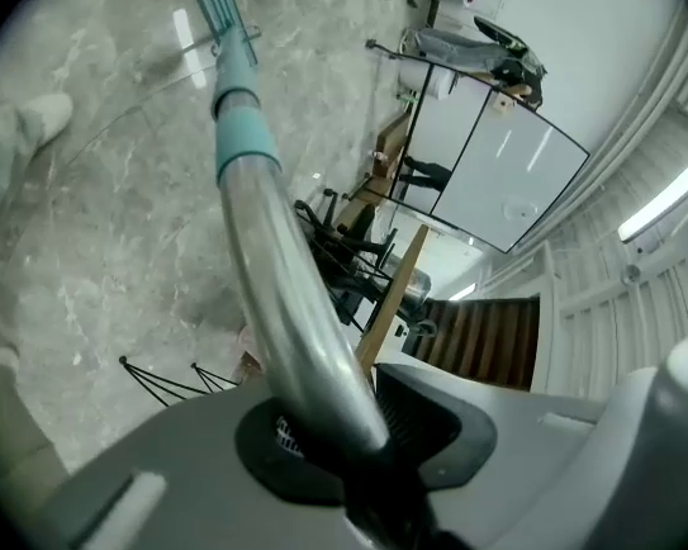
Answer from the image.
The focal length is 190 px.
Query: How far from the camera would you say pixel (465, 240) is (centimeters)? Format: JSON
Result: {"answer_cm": 355}
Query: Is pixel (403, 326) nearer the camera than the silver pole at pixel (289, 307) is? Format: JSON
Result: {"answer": false}
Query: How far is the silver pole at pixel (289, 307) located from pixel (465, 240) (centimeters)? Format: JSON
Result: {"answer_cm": 439}
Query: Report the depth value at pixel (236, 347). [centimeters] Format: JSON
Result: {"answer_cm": 126}
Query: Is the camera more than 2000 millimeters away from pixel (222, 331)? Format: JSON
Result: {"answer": false}
